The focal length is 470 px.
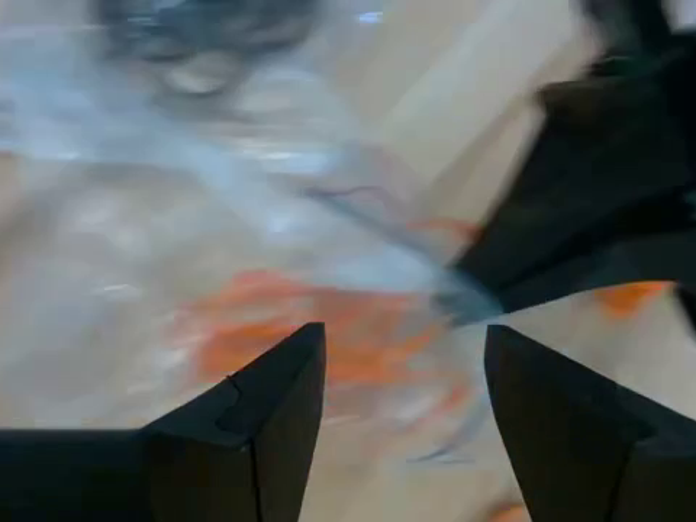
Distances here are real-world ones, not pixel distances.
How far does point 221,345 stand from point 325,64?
147 mm

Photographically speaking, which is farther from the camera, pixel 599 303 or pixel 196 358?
pixel 599 303

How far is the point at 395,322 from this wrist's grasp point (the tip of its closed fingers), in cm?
9.5

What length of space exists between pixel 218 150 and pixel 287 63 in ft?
0.191

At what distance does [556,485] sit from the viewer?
73mm

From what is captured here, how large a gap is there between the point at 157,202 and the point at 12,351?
75 mm

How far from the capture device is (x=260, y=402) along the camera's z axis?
6.7 cm

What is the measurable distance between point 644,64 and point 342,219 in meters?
0.128

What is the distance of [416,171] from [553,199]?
106 millimetres

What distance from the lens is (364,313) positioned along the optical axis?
20.1 cm

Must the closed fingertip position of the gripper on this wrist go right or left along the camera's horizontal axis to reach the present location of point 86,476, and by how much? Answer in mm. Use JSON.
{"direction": "left", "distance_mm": 33}

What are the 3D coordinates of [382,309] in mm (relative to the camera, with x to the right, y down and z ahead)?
(15, 21, 204)

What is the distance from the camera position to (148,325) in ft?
0.594

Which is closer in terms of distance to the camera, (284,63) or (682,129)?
(682,129)

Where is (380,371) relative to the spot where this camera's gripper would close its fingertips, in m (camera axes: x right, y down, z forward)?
(0.000, 0.026, 0.086)

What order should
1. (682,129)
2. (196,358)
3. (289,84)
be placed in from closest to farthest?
(682,129) → (196,358) → (289,84)

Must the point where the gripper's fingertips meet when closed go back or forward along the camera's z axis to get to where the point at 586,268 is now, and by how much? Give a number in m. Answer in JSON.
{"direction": "forward", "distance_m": 0.025}

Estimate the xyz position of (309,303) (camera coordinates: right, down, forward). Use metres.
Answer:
(-0.016, 0.018, 0.198)

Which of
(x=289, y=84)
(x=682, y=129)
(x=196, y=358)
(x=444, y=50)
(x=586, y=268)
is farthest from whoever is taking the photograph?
(x=444, y=50)

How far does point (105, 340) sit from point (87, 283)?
0.076ft

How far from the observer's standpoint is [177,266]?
19.0cm

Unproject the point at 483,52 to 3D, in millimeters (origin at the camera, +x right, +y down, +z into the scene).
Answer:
(77, -118, 264)

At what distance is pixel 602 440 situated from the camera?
0.199ft

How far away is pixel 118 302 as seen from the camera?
18.1 cm

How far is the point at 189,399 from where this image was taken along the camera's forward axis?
0.176 meters

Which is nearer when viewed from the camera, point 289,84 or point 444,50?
point 289,84

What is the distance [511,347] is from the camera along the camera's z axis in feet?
0.292
